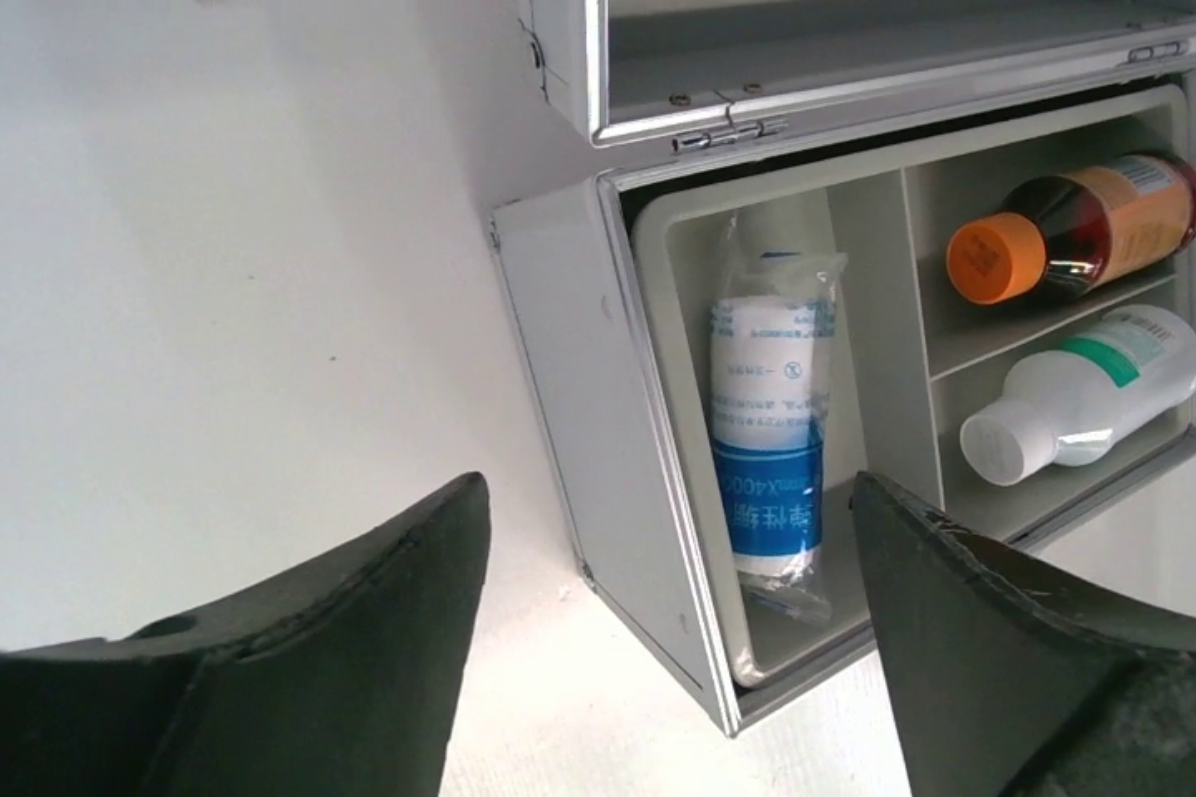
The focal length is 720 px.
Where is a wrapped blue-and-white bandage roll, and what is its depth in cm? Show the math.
Position in the image: (773, 415)
Edge pixels: (762, 601), (778, 255)
Size in the image = √((778 − 762)² + (601 − 255)²) = 346 px
Real size ≈ 10.5 cm
Distance from the camera = focal length × real size / size in the image = 720 × 10.5 / 346 = 21.8 cm
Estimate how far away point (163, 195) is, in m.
0.217
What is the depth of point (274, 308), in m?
0.235
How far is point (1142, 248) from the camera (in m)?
0.252
